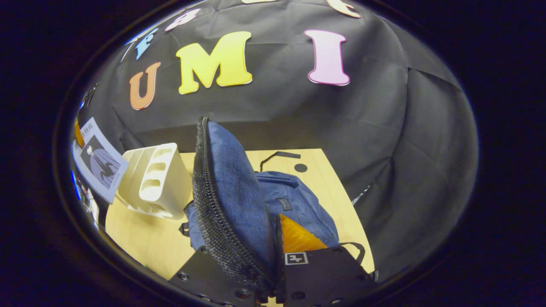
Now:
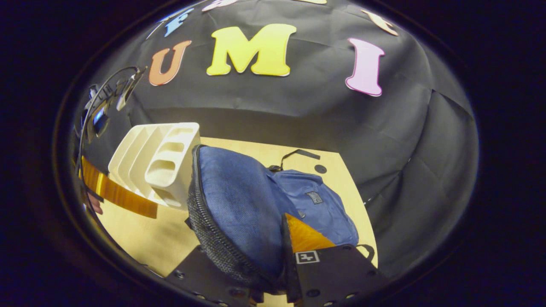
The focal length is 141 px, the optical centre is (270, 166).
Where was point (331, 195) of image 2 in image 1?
[306, 197]
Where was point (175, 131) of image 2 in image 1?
[159, 152]
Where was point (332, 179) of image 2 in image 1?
[313, 177]
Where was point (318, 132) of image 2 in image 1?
[293, 132]
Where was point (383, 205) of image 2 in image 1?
[379, 195]
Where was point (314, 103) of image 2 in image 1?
[282, 104]
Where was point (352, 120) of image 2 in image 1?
[325, 114]
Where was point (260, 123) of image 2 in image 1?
[236, 132]
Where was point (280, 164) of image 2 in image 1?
[259, 169]
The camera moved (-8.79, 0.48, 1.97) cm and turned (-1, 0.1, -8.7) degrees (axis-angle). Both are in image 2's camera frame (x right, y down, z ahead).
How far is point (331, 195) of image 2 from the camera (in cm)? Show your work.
In image 1: (306, 197)
Lens distortion: too large to triangulate
Estimated depth ≈ 38.3 cm
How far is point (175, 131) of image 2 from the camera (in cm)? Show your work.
In image 1: (159, 152)
Lens distortion: too large to triangulate
Estimated depth ≈ 38.5 cm
